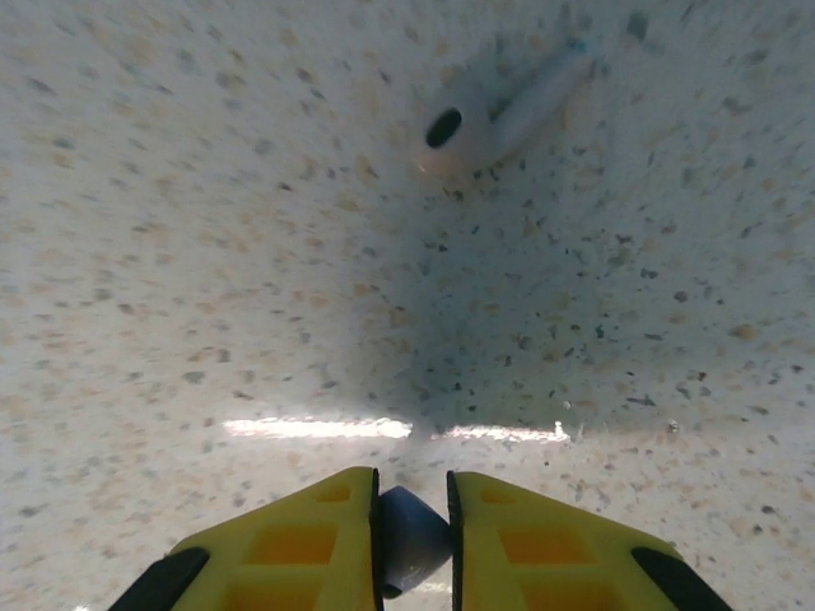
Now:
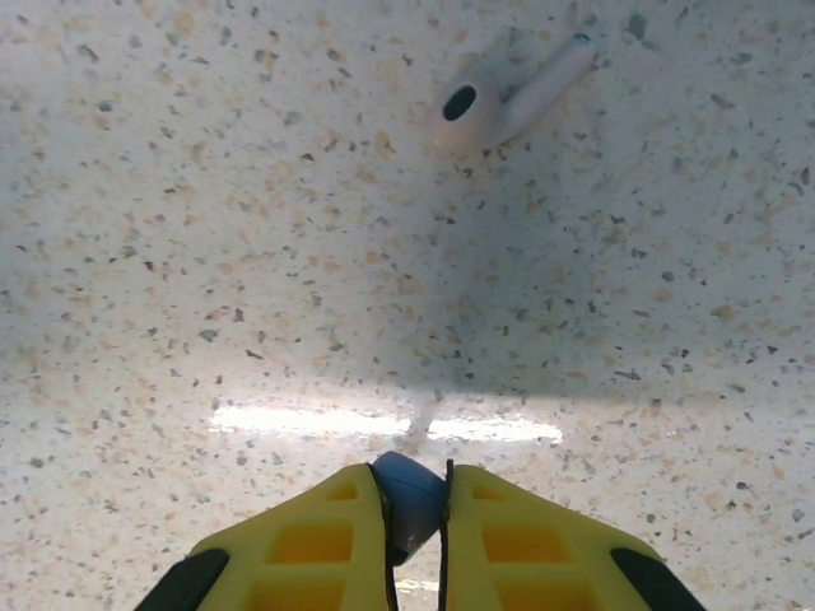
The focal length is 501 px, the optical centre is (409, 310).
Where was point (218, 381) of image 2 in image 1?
[208, 423]
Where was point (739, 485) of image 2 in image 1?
[764, 509]
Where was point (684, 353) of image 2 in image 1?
[701, 376]
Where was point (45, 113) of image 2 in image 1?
[0, 153]
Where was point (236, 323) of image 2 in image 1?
[221, 364]
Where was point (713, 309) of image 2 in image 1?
[731, 329]
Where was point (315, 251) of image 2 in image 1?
[299, 286]
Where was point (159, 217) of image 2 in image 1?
[131, 257]
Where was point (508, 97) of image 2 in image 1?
[498, 113]
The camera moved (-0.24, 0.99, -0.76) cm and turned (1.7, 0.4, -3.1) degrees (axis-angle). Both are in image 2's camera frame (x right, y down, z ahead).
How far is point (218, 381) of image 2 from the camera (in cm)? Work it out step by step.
Match in image 1: (208, 423)
Lens distortion: small
Without the rotation = (208, 423) rotated by (-1.7, -0.4, 3.1) degrees = (196, 428)
Parallax in y = 428 - 381 = 47 px
Pixels from centre = 428 - 310 = 118 px
Depth = (focal length * move down - pixels from centre * move ahead) / parallax = (501 * 0.99 - 118 * (-0.76)) / 47 = (495.99 - (-89.68)) / 47 = 585.67 / 47 = 12.5 cm
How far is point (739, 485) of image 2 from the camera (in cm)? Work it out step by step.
Match in image 1: (764, 509)
Lens distortion: small
Without the rotation = (764, 509) rotated by (-1.7, -0.4, 3.1) degrees = (752, 544)
Parallax in y = 544 - 485 = 59 px
Pixels from centre = 544 - 310 = 234 px
Depth = (focal length * move down - pixels from centre * move ahead) / parallax = (501 * 0.99 - 234 * (-0.76)) / 59 = (495.99 - (-177.84)) / 59 = 673.83 / 59 = 11.4 cm
